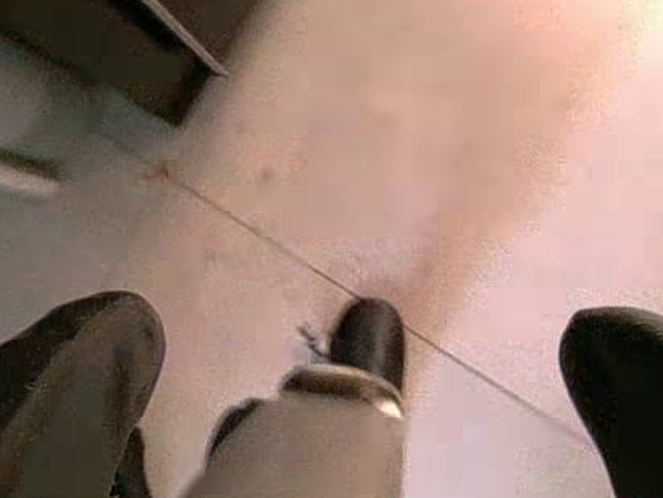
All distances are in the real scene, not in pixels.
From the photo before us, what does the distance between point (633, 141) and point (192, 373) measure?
1.520ft

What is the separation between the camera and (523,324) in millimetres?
595

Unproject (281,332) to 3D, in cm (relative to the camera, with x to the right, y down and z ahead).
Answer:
(-4.9, 8.1, 63.5)

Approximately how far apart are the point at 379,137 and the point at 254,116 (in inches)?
4.99

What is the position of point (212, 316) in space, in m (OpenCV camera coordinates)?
(-0.119, 0.067, 0.648)

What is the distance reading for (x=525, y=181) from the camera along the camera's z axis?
596 millimetres

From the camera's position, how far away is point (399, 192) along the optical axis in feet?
2.022

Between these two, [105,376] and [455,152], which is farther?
[455,152]

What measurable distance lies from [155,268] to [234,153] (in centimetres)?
14.2

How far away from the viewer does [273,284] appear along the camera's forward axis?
63.8 cm

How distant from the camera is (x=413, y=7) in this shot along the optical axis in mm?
615

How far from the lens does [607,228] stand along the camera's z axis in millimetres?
584

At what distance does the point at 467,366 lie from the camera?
605mm

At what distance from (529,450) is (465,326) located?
0.124 m

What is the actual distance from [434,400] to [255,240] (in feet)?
0.749

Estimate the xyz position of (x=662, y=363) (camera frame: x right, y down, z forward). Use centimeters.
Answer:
(4.0, 1.4, 8.1)

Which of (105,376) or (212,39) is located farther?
(212,39)

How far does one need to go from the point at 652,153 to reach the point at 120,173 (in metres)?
0.506

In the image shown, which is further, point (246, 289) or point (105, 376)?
point (246, 289)

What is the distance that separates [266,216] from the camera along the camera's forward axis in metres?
0.640

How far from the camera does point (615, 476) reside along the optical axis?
91 mm
